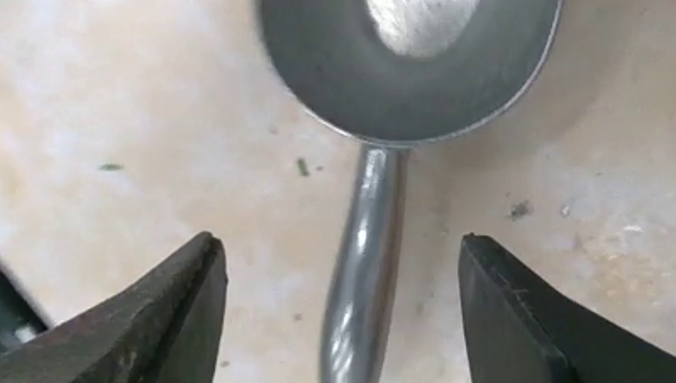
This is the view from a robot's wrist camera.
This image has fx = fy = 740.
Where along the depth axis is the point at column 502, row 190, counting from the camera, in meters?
0.230 meters

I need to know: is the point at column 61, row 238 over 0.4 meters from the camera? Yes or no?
No

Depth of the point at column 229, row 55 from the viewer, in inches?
9.5 inches

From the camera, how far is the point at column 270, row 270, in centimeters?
25.6 centimeters

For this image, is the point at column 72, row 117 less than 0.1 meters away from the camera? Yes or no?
No

